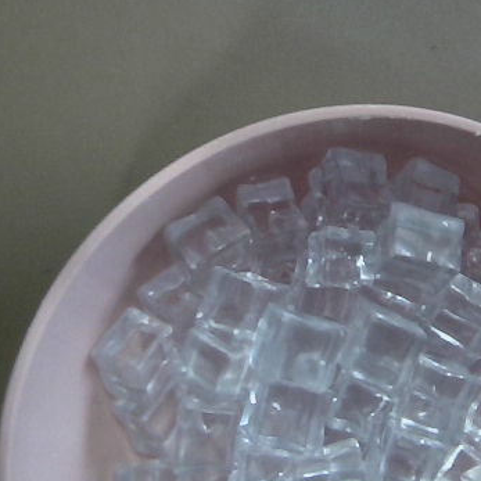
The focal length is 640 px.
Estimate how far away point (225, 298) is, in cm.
22.2
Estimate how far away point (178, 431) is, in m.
0.22
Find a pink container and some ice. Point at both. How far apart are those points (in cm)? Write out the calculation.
Pink container: pixel (61, 442), depth ≈ 20.4 cm
Ice: pixel (295, 345), depth ≈ 21.6 cm
Gap across the image ≈ 7.9 cm
Depth gap = 21.6 − 20.4 = 1.2 cm
Straight-line distance = √(gap across the image² + depth gap²) = √(7.9² + 1.2²) = 8.0 cm
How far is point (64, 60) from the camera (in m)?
0.27
